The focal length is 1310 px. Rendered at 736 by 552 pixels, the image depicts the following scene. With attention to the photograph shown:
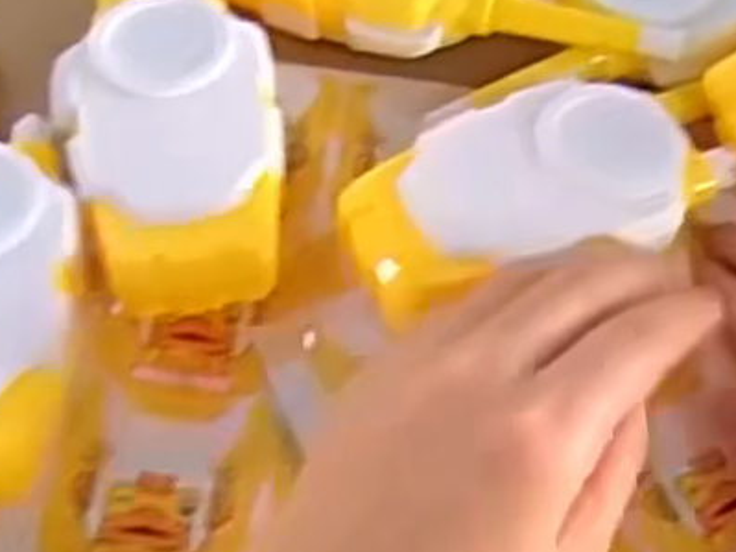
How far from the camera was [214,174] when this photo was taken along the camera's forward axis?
388 mm

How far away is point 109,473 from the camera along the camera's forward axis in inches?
14.69

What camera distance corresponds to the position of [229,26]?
418 mm

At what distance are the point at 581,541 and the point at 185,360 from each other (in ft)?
0.449

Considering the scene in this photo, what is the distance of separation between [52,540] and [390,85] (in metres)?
0.178

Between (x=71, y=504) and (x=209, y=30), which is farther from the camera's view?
(x=209, y=30)

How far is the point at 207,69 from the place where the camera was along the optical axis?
1.339 ft

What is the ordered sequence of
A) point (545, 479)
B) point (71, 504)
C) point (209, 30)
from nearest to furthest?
point (545, 479)
point (71, 504)
point (209, 30)

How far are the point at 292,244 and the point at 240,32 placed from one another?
0.233ft

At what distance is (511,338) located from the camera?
308 millimetres

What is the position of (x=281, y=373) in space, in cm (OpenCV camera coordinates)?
(-2.6, 2.9, 39.1)

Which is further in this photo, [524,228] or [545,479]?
[524,228]

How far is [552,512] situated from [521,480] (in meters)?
0.013

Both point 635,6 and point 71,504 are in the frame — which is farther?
point 635,6

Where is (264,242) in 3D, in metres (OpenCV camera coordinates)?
(-0.030, -0.010, 0.383)

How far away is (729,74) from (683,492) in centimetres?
13.3

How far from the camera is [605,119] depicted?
39.7 centimetres

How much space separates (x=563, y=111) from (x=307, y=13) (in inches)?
3.76

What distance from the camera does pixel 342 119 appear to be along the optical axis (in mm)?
436

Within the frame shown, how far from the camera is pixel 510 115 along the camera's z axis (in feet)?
1.312

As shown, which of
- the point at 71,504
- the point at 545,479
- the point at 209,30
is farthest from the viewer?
the point at 209,30

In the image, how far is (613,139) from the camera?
1.292 ft

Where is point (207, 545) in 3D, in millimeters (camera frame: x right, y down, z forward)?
(-44, 74, 366)
